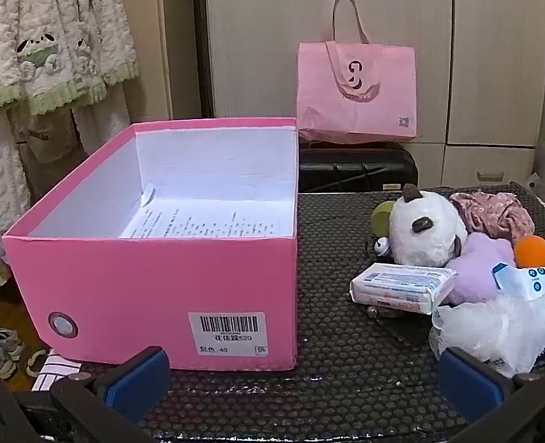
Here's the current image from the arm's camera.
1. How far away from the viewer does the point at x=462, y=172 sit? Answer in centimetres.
about 126.6 centimeters
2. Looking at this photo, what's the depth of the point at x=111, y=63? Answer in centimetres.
about 109.3 centimeters
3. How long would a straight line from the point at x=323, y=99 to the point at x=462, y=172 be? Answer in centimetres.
about 54.0 centimeters
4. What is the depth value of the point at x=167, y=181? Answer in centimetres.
about 53.2 centimeters
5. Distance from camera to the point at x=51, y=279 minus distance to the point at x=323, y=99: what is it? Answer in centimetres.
about -80.3 centimeters
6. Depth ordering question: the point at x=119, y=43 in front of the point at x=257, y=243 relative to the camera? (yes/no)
no
